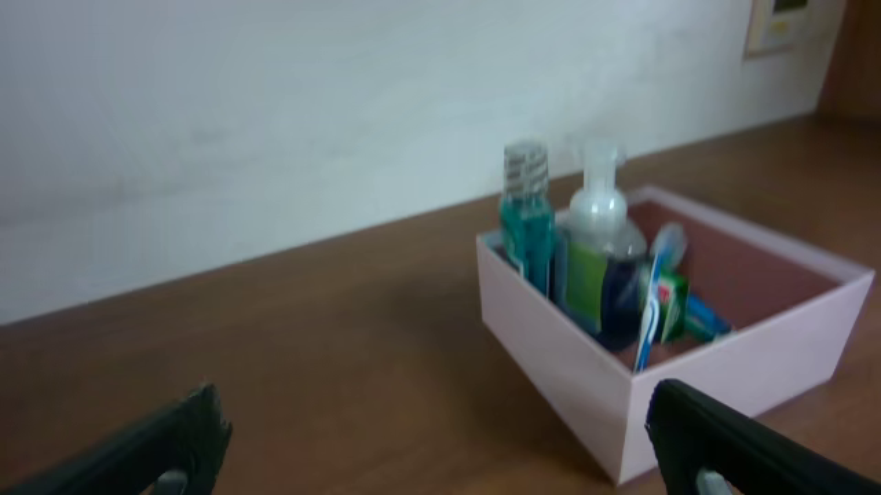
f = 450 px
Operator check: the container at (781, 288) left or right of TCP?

right

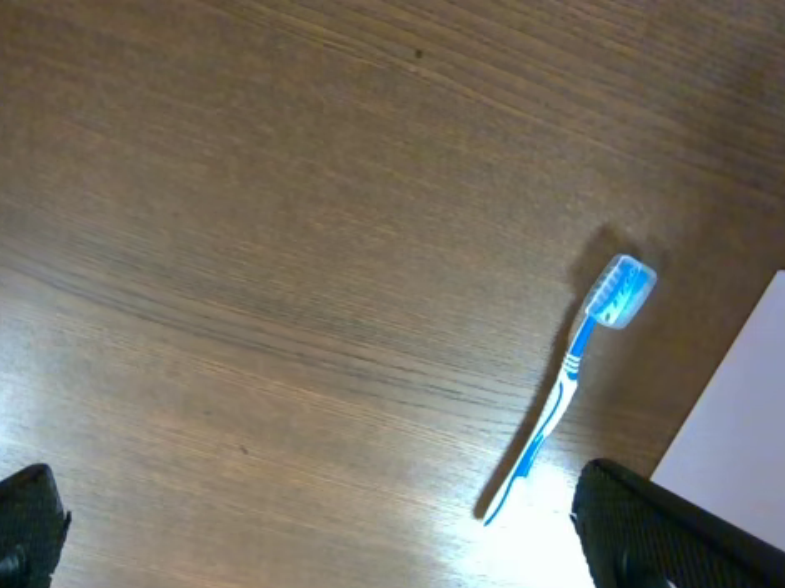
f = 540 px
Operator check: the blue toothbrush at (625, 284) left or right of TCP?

right

